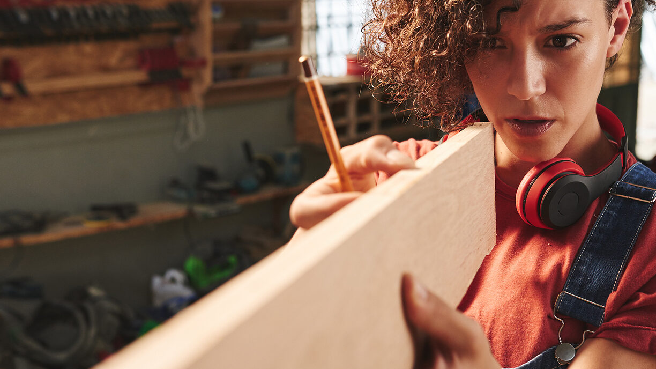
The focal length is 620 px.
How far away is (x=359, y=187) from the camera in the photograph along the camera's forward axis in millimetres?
853

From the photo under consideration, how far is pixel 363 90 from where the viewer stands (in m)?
5.04

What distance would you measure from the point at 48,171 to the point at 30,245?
484mm

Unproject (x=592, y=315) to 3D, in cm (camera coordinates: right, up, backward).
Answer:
(37, -18, -86)

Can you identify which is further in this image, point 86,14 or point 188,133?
point 188,133

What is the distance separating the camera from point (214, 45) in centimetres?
460

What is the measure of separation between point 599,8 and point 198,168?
3.97m

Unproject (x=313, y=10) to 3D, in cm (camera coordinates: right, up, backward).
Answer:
(-12, 148, -520)

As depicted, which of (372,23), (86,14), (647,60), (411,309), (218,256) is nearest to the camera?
(411,309)

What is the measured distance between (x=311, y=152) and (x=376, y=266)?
504 cm

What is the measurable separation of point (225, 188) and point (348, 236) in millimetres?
4051

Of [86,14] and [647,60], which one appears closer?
[86,14]

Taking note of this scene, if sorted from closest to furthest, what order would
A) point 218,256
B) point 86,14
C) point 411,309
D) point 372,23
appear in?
1. point 411,309
2. point 372,23
3. point 86,14
4. point 218,256

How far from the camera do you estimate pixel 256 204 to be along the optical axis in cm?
525

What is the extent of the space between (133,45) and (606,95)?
3.06 meters

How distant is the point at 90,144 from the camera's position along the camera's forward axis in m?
4.18

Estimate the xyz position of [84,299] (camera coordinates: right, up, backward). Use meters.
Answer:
(-1.48, -0.70, -3.79)

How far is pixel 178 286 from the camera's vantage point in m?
4.24

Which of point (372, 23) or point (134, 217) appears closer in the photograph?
point (372, 23)

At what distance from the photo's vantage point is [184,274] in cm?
454

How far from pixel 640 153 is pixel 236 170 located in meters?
4.15

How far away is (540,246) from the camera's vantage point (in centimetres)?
97

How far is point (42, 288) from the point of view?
3.94 metres
